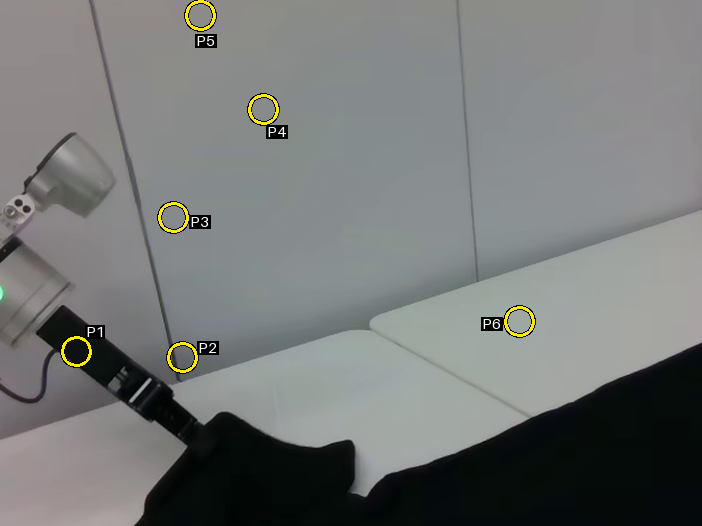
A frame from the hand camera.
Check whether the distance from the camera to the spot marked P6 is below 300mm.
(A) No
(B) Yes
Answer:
(A) No
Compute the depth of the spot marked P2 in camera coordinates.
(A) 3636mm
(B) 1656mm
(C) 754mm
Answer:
(C) 754mm
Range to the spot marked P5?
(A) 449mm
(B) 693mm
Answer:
(B) 693mm
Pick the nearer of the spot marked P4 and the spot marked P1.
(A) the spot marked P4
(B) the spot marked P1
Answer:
(B) the spot marked P1
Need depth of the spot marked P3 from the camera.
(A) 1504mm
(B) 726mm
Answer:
(B) 726mm
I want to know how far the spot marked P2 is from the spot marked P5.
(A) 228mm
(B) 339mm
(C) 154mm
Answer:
(B) 339mm
